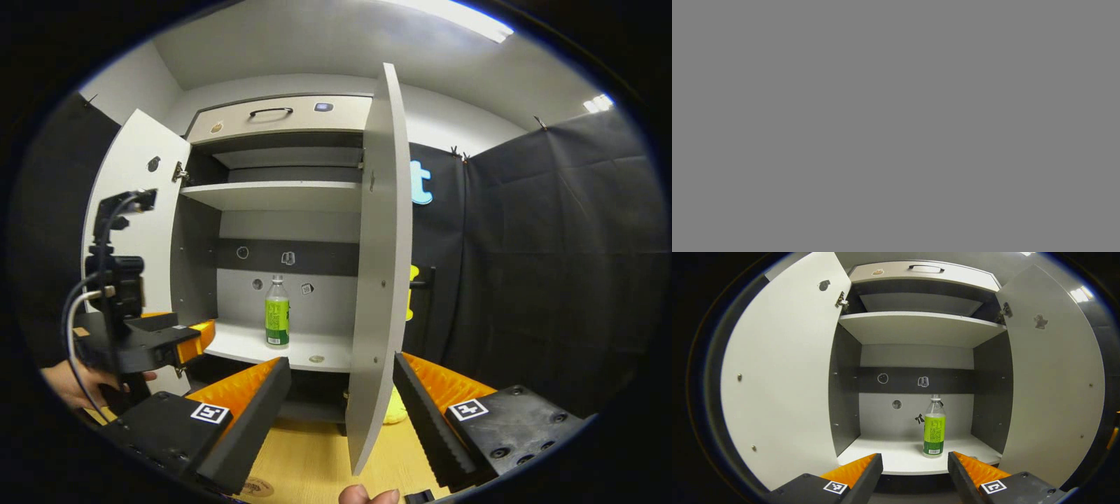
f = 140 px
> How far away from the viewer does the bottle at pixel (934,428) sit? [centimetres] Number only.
35.5
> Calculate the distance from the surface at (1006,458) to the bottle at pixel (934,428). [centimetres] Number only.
23.7
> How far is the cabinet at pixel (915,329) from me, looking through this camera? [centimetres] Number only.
43.0
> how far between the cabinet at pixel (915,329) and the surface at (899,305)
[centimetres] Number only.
19.7
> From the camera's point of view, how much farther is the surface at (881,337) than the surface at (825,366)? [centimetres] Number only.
20.7
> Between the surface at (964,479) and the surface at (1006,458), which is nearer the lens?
surface at (964,479)
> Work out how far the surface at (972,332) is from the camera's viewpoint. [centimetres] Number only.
39.0
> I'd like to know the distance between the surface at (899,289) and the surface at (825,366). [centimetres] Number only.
37.1
